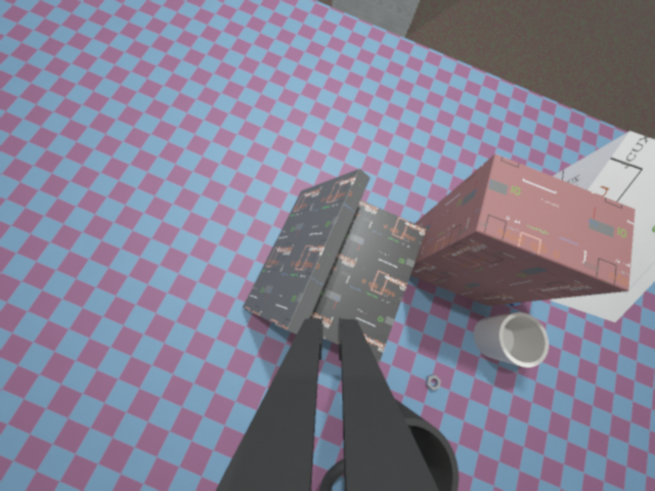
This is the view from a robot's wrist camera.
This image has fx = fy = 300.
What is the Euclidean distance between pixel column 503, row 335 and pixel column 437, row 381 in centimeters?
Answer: about 9.0 centimetres
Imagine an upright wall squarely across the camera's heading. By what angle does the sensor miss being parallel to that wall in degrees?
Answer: about 74 deg
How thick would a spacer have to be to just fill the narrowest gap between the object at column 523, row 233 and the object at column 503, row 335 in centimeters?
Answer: about 0.9 centimetres
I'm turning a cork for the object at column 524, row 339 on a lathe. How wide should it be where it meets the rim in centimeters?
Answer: about 4.3 centimetres
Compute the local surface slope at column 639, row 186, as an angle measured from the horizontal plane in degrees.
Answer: about 41 deg
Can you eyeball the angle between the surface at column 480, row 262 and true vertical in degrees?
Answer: about 0 deg
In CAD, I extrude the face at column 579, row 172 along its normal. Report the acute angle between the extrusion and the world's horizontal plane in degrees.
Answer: about 0 deg
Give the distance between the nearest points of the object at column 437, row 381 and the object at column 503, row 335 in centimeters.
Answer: about 5.7 centimetres
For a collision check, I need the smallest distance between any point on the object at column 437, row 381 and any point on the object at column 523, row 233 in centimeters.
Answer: about 9.1 centimetres
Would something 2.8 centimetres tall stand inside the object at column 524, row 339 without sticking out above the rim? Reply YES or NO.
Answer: YES
